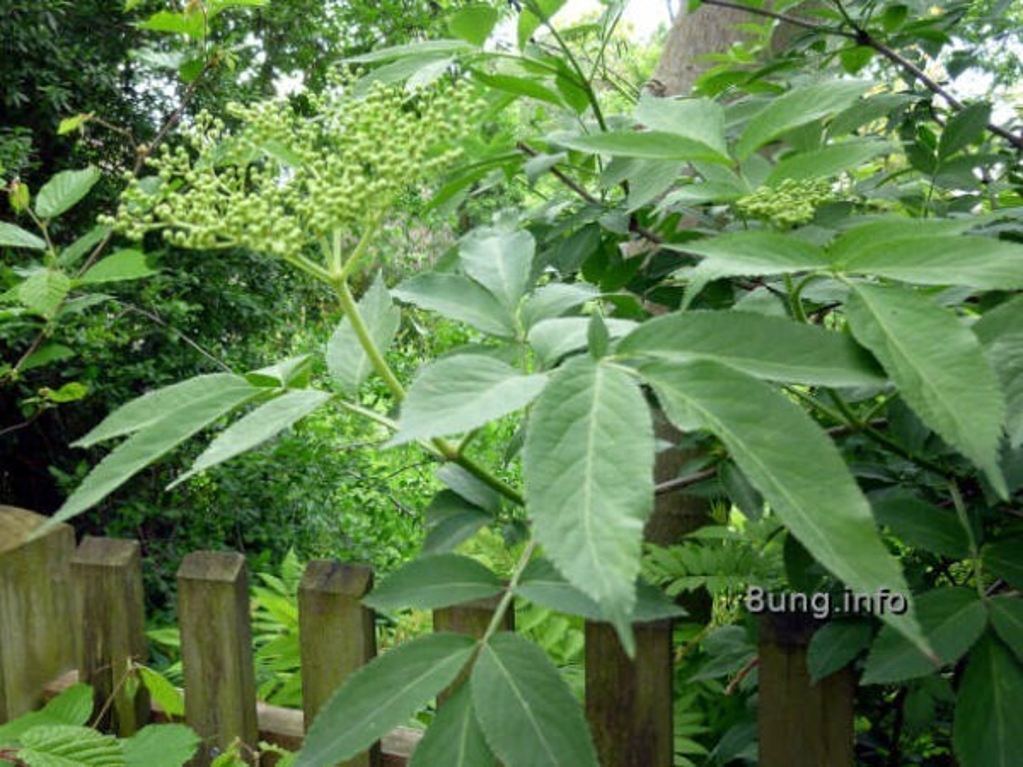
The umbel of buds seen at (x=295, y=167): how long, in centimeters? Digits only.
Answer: 17.9
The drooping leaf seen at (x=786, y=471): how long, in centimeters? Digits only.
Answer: 13.7
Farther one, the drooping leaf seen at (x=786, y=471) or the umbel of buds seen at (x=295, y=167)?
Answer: umbel of buds
